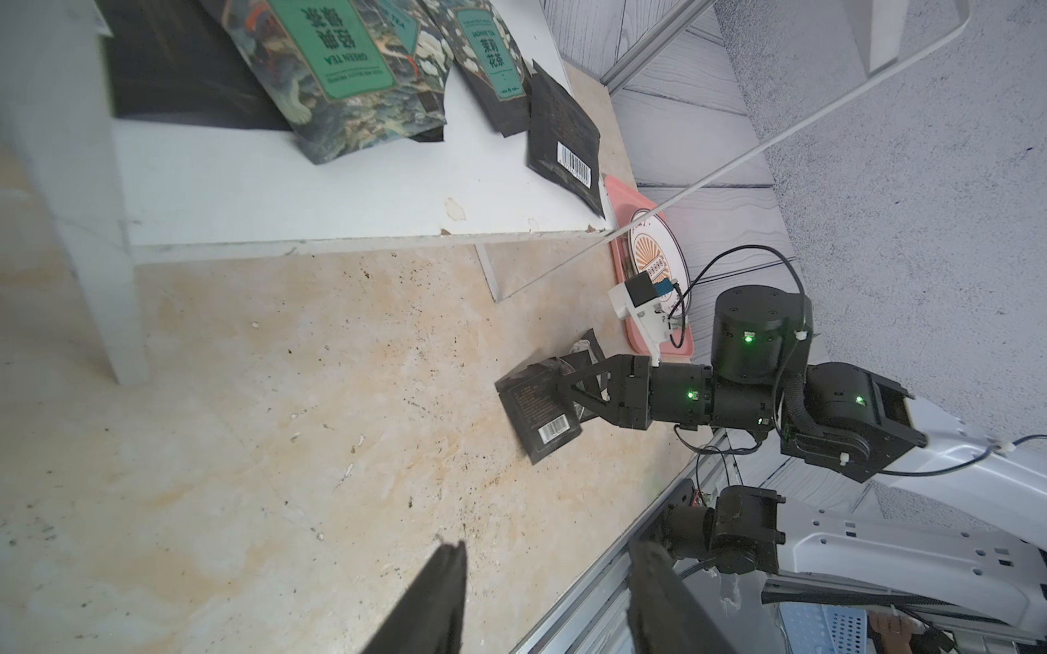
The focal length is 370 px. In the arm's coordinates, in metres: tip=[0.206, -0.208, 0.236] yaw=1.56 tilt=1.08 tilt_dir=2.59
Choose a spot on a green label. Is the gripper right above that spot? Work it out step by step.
Green label: at (325, 25)
Where the gripper would land: (537, 554)
Gap right in the picture ≈ -0.073 m
Gap up in the picture ≈ 0.174 m
Picture right, in the arm's axes = (cos(yaw), sin(yaw)) = (cos(1.56), sin(1.56)) = (0.011, 1.000)
Picture up, in the arm's axes = (-sin(yaw), cos(yaw)) = (-1.000, 0.011)
Move = gap right × picture right + gap up × picture up = -0.073 × (0.011, 1.000) + 0.174 × (-1.000, 0.011) = (-0.175, -0.071) m
New position = tip + move = (0.206, -0.208) + (-0.175, -0.071) = (0.031, -0.279) m
Distance to move = √((-0.175)² + (-0.071)²) = 0.189 m
Lined up (within 0.02 m)? 0.189 ≥ 0.02, so no
